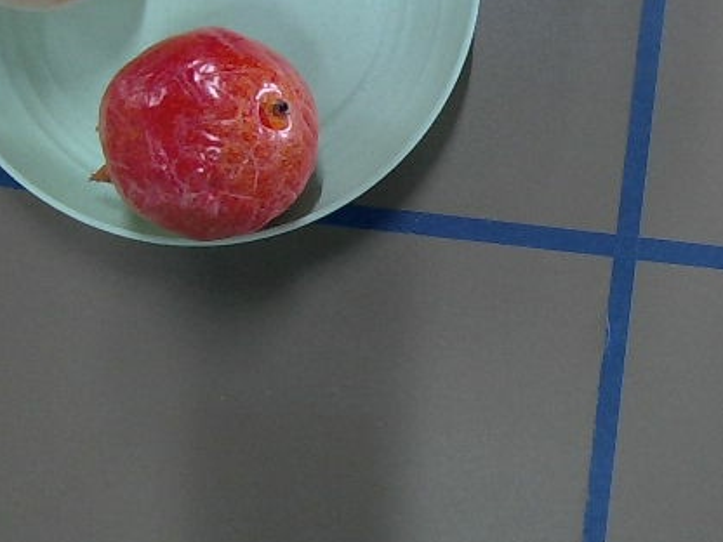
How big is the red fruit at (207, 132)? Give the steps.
Actual size ~ 7.8 cm
Edges: (109, 84), (306, 182)
Size in pixels = sqrt((306 - 109)**2 + (182 - 84)**2) = 220 px
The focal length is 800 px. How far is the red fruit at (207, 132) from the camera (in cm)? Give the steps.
Distance from the camera = focal length * actual size / size in pixels = 800 * 7.8 / 220 = 28.4 cm
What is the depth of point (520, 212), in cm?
35.8
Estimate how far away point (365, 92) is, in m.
0.352
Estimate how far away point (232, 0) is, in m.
0.355
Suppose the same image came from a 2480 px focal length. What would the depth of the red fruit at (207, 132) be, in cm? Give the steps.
Distance from the camera = focal length * actual size / size in pixels = 2480 * 7.8 / 220 = 87.9 cm
